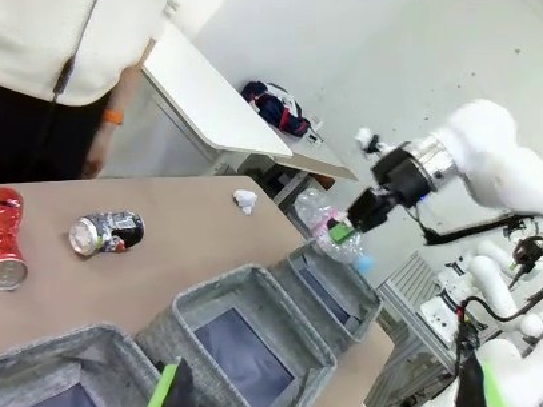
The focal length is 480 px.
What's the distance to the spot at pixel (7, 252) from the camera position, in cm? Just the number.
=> 48.6
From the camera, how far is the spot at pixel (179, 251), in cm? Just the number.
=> 82.1
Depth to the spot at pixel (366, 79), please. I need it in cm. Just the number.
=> 382.6
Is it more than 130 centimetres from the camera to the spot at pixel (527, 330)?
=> yes
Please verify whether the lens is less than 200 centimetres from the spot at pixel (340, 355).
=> yes
